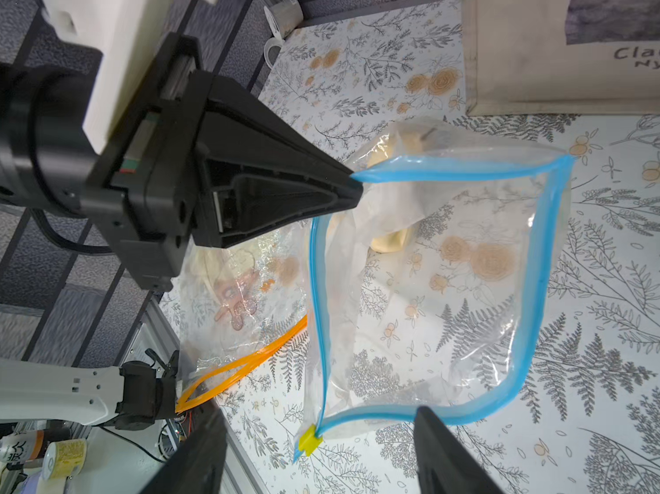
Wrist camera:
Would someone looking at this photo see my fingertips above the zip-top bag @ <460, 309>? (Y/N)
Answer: N
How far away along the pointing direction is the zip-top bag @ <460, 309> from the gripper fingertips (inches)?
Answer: 7.7 in
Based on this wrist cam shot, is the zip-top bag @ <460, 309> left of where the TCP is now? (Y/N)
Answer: N
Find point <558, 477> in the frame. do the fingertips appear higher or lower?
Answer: higher
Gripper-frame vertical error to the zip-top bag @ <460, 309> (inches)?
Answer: 4.0 in down
